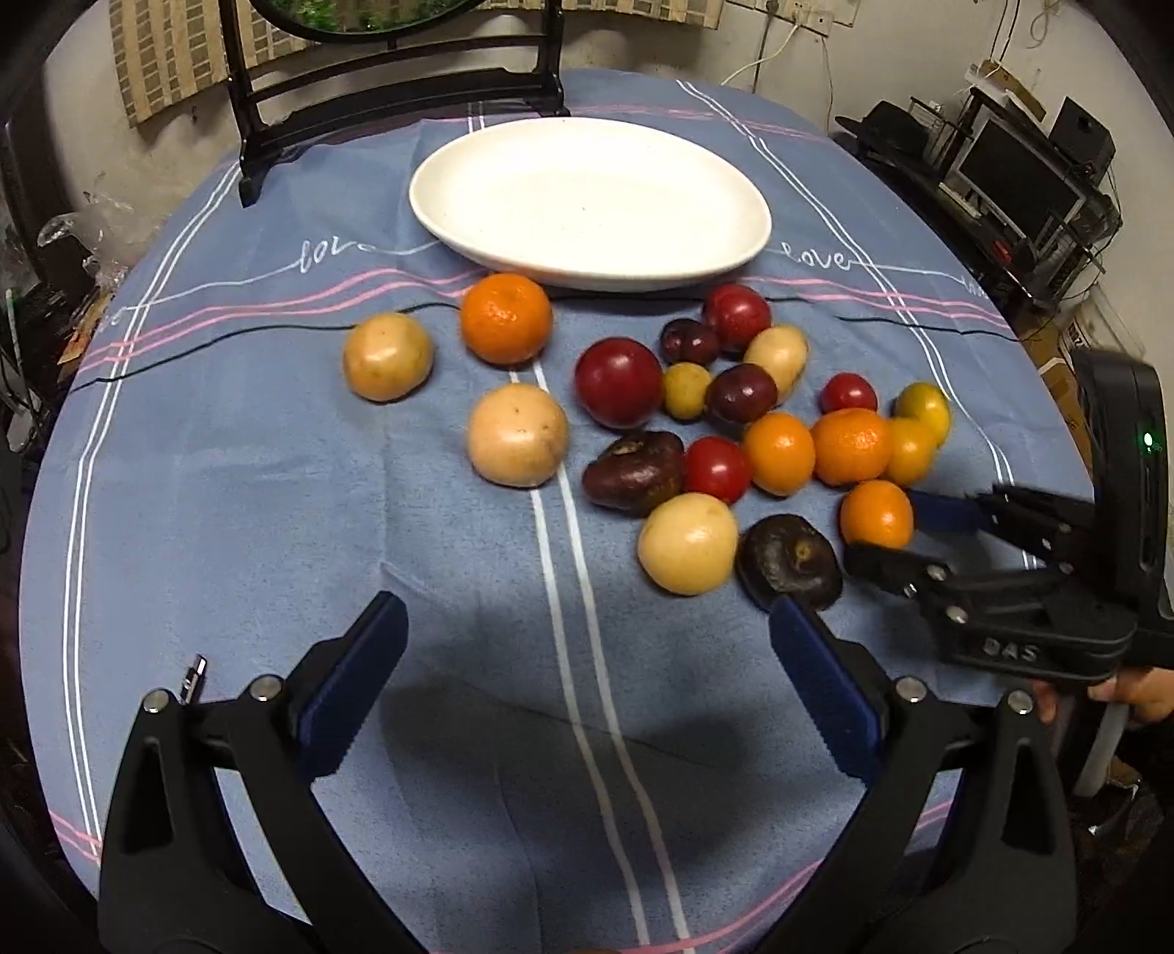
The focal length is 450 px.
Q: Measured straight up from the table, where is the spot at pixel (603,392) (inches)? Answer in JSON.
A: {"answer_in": 0.8}
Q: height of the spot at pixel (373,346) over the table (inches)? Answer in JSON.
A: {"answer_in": 0.9}
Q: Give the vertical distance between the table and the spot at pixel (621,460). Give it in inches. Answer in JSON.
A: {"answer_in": 0.9}
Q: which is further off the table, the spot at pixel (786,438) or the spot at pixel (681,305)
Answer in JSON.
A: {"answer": "spot at pixel (786,438)"}
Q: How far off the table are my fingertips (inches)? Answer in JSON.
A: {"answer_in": 1.6}
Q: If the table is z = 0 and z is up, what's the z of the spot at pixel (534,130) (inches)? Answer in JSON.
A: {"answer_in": 0.8}
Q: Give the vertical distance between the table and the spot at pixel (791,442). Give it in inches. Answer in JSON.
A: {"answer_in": 1.0}
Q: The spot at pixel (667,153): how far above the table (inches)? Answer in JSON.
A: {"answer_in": 0.6}
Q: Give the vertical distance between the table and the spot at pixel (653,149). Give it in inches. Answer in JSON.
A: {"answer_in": 0.6}
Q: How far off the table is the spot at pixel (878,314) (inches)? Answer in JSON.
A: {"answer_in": 0.0}
